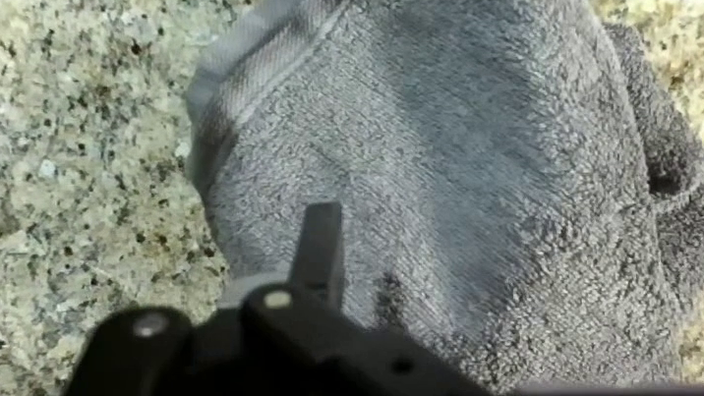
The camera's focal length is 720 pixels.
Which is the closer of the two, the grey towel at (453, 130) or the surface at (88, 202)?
the grey towel at (453, 130)
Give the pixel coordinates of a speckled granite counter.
(80, 130)
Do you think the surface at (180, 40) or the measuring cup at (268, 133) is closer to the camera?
can't see any measuring cup
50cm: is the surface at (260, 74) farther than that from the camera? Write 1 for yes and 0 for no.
0
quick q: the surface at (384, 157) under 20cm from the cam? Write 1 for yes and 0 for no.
0
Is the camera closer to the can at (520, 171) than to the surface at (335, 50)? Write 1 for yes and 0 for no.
not visible
